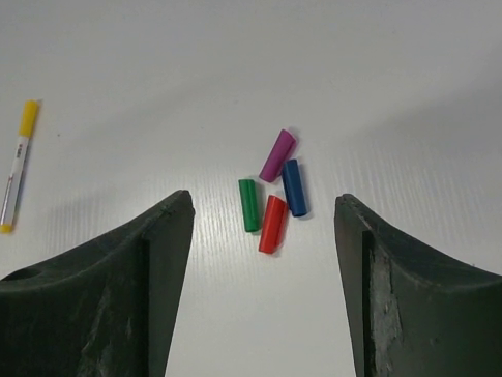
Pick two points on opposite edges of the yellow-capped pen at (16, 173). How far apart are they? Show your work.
Actual size ≈ 13.9 cm
Endpoints: (4, 232), (32, 100)
Size in pixels = √((32 - 4)² + (232 - 100)²) = 135 px
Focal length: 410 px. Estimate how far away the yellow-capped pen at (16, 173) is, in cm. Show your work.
Distance from the camera = focal length · actual size / size in pixels = 410 · 13.9 / 135 = 42.2 cm
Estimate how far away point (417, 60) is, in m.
0.31
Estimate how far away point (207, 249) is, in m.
0.31
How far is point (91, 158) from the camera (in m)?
0.39
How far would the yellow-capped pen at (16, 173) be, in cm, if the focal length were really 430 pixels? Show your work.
Distance from the camera = focal length · actual size / size in pixels = 430 · 13.9 / 135 = 44.3 cm
